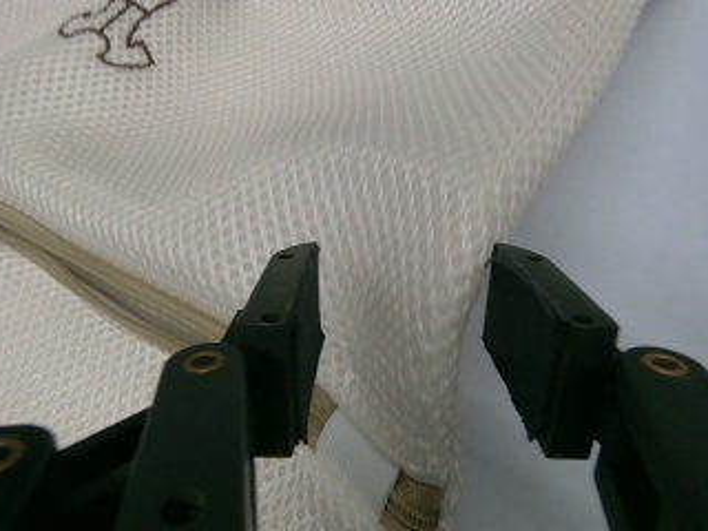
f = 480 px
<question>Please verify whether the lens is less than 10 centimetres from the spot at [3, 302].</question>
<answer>No</answer>
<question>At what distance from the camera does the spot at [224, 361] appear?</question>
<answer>7 centimetres from the camera.</answer>
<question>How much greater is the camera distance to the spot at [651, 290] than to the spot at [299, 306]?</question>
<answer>The gap is 7 centimetres.</answer>
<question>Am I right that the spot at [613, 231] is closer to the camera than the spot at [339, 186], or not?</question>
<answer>No</answer>
